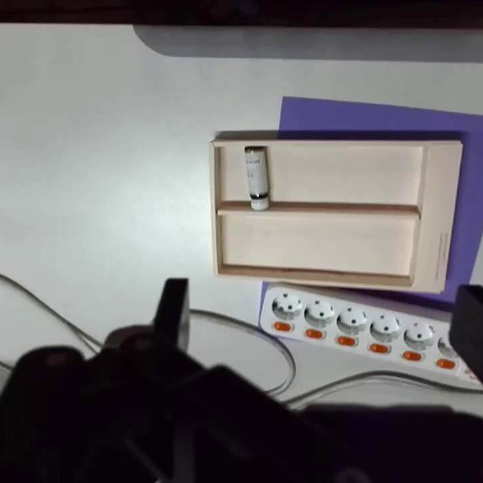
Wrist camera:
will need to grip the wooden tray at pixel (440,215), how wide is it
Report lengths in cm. 18.3
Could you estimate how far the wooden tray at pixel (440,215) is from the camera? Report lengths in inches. 23.1
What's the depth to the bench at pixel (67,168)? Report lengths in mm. 662
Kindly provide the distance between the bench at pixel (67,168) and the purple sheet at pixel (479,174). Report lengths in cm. 51.9
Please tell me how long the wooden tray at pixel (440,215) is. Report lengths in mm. 294
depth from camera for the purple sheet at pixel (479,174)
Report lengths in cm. 57.6
